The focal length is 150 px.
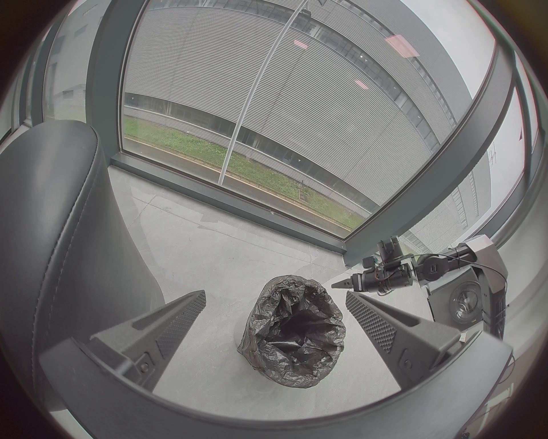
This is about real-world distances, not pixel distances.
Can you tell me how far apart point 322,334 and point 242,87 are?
29.67 inches

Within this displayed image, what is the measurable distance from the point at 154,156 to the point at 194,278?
0.591m

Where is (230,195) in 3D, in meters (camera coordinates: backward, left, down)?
(-0.675, 0.206, -0.116)

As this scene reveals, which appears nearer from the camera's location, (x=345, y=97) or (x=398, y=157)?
(x=345, y=97)

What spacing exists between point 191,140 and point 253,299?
2.166ft

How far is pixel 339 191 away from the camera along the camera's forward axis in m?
0.656

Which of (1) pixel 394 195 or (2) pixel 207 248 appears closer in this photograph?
(2) pixel 207 248

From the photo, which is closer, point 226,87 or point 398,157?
point 226,87

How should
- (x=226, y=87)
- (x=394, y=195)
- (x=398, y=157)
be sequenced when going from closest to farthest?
1. (x=226, y=87)
2. (x=398, y=157)
3. (x=394, y=195)

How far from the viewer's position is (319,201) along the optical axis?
704mm

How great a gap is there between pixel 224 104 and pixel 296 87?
0.825ft

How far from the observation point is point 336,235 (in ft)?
2.827

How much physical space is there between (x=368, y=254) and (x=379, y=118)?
2.177ft

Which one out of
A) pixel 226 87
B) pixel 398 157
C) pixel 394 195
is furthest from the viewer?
pixel 394 195

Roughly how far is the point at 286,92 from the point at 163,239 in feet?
2.146

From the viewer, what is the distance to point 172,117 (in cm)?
43.8

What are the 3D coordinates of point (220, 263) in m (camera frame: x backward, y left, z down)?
(-0.505, 0.193, 0.155)

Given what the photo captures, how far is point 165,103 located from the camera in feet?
1.299

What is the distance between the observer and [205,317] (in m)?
0.371

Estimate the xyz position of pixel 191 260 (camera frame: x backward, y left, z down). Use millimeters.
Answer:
(-458, 284, 138)

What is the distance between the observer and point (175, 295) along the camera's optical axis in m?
0.367

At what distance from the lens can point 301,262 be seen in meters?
0.683

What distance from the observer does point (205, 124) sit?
472 millimetres
